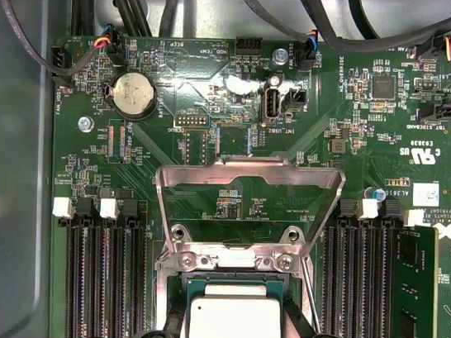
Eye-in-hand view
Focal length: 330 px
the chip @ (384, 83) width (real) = 1.1 cm.
